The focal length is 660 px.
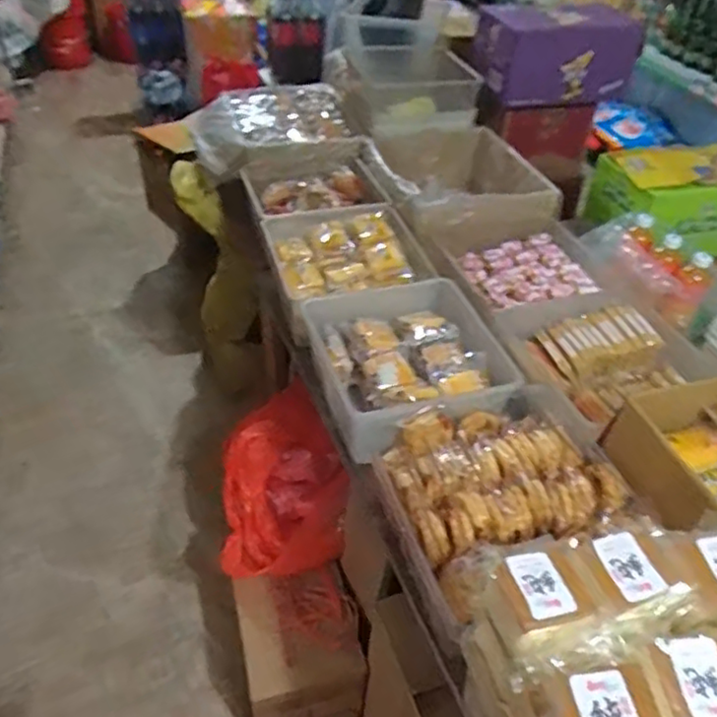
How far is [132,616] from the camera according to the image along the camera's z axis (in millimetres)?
1456

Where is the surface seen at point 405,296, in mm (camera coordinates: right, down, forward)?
(87, -115, 1224)

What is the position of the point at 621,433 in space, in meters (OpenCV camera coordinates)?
(0.371, 0.106, 0.922)

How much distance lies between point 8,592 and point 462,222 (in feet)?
4.280

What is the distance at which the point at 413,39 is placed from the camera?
1.843 m

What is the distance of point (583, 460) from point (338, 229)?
70.9 centimetres

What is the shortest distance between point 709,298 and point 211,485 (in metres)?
1.274

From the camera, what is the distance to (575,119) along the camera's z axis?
186.1cm

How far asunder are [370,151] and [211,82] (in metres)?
1.178

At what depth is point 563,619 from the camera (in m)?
0.624

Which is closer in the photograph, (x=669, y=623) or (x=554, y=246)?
(x=669, y=623)

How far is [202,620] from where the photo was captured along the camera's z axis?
149.1 centimetres

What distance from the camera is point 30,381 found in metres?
2.110

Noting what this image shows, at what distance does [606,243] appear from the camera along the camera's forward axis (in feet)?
4.458

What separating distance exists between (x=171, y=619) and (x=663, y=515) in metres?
1.088

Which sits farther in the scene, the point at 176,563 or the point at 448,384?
the point at 176,563

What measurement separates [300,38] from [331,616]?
6.516 ft

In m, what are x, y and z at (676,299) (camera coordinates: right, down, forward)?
(0.586, -0.108, 1.208)

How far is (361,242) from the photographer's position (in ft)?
4.417

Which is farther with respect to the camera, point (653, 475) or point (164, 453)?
point (164, 453)

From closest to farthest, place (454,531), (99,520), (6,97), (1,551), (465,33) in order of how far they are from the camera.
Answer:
(454,531)
(1,551)
(99,520)
(465,33)
(6,97)

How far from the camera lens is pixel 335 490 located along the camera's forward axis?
1334mm

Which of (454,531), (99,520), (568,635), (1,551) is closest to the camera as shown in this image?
(568,635)
